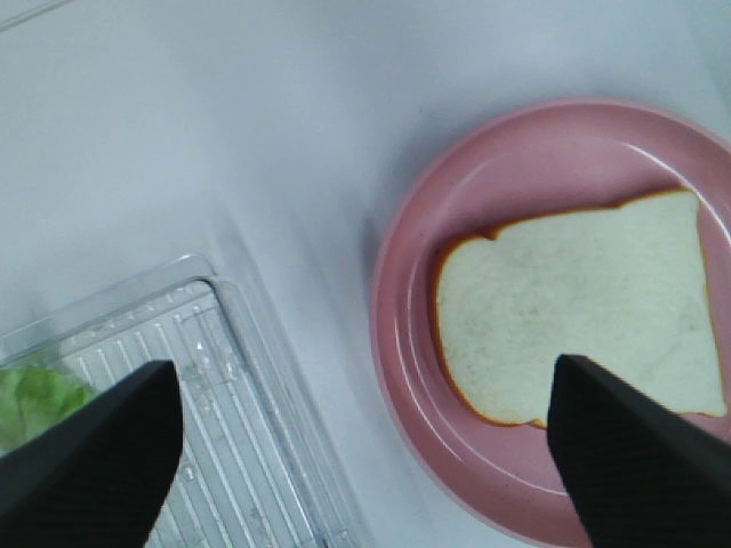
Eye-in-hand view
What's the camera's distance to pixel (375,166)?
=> Around 11.6 in.
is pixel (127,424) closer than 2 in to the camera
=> nope
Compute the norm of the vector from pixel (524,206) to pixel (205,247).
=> Approximately 6.6 in.
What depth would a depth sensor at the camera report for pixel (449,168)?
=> Maybe 10.7 in.
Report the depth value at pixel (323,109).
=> I'd estimate 11.6 in.
